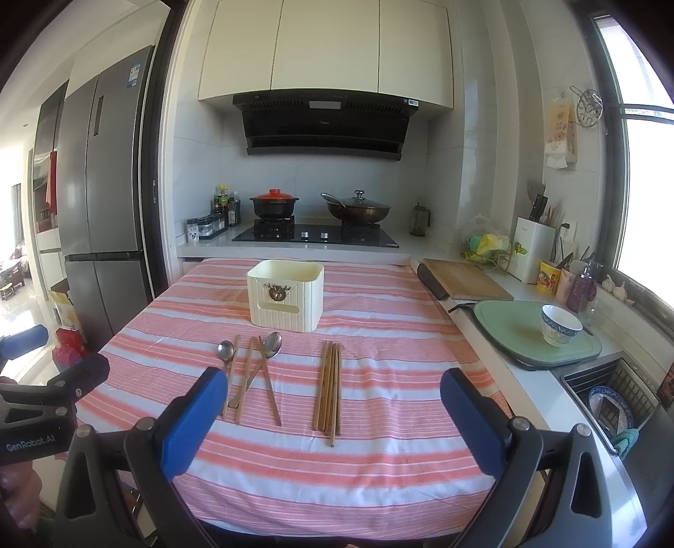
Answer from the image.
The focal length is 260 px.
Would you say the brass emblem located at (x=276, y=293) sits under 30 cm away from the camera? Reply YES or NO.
NO
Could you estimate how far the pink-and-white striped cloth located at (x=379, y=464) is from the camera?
28.5 cm
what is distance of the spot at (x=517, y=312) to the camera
55.4 cm
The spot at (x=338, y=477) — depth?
26.6 cm
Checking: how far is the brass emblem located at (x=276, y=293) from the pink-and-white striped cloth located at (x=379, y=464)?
38.8 cm
